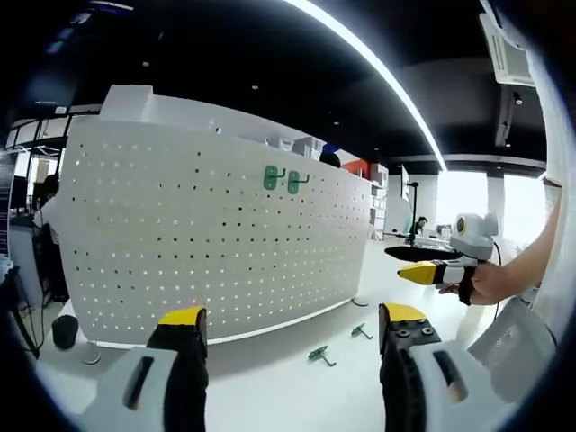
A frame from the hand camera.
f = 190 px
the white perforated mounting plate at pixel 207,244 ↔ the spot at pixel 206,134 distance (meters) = 0.17
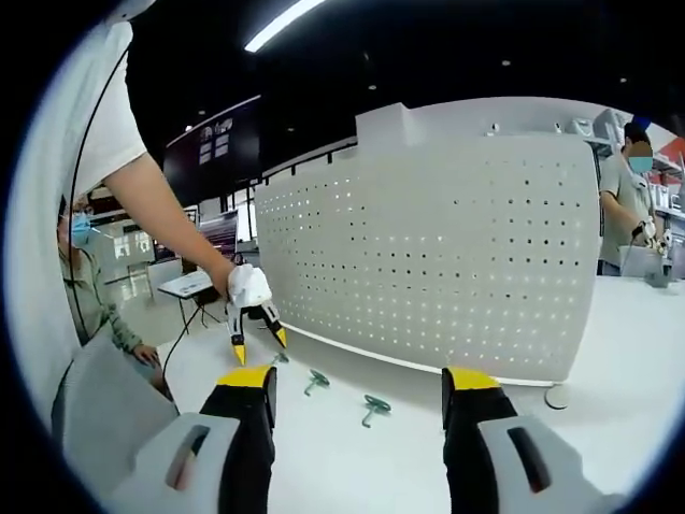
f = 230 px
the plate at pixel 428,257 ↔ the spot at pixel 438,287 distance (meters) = 0.05
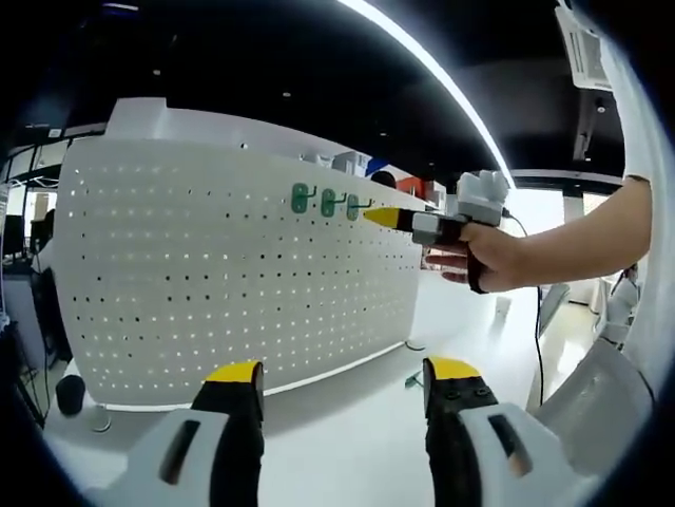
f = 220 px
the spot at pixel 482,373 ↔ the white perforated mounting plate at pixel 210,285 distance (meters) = 0.54
